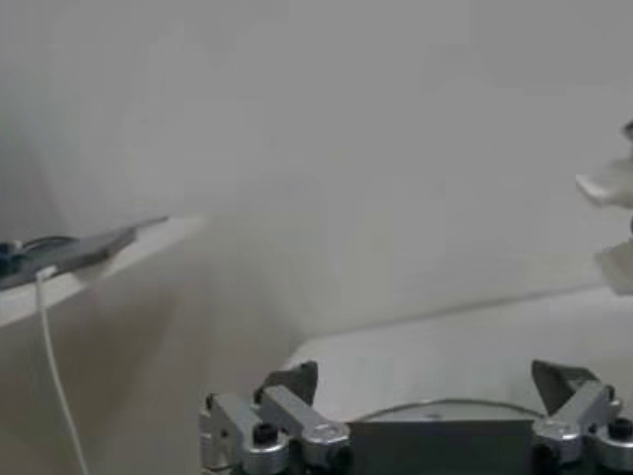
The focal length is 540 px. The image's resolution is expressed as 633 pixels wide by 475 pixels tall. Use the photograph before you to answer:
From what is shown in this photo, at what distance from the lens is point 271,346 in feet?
2.592

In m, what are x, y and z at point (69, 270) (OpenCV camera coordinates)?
(-0.184, 0.025, 0.436)

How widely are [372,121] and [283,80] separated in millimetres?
125

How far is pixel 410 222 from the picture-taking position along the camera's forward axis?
691 millimetres

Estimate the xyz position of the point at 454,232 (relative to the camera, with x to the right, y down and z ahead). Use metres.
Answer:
(0.180, -0.006, 0.679)

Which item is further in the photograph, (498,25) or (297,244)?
(297,244)

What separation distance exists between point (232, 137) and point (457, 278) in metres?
0.349

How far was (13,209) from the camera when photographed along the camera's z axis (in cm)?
84.9

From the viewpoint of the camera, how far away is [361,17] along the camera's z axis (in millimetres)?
649

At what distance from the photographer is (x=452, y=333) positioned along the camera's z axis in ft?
2.076

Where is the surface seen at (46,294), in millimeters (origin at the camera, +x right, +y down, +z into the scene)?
(-189, 41, 413)

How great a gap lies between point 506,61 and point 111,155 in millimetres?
539

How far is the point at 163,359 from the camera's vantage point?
0.845 m

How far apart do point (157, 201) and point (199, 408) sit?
12.62 inches

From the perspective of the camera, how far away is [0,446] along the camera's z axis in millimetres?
987

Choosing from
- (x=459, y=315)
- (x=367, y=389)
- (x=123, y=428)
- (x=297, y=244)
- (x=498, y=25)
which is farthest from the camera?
(x=123, y=428)

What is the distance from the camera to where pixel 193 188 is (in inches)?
30.05

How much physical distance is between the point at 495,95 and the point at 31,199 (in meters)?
0.665

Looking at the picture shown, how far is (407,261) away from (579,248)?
223 millimetres

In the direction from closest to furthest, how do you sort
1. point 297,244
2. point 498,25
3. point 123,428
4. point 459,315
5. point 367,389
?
point 367,389
point 498,25
point 459,315
point 297,244
point 123,428

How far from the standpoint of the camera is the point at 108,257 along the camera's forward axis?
46.1cm

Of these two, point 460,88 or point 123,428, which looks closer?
point 460,88
